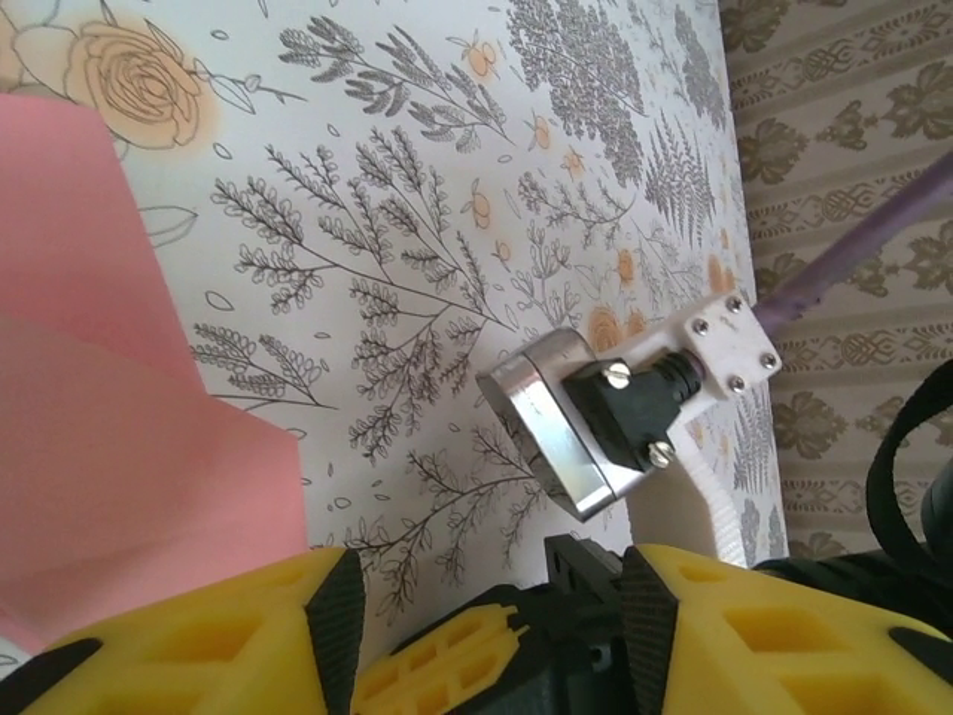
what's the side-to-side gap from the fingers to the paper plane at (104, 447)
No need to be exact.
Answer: Left 7 cm
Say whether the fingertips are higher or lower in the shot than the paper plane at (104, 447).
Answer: Lower
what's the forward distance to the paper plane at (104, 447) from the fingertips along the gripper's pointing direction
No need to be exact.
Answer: 2 cm
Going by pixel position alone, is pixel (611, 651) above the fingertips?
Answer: No
